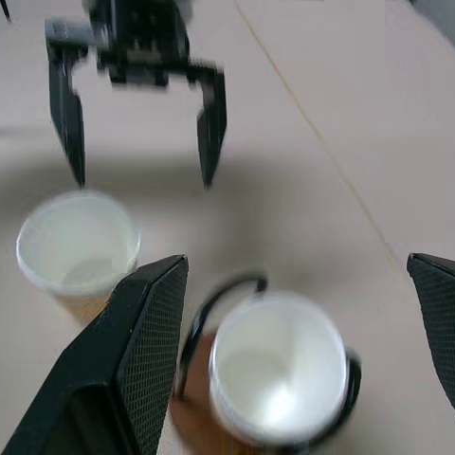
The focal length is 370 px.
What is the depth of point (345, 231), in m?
0.406
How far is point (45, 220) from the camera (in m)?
0.250
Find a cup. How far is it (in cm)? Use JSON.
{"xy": [89, 261], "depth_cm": 31.5}
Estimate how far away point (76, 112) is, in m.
0.207
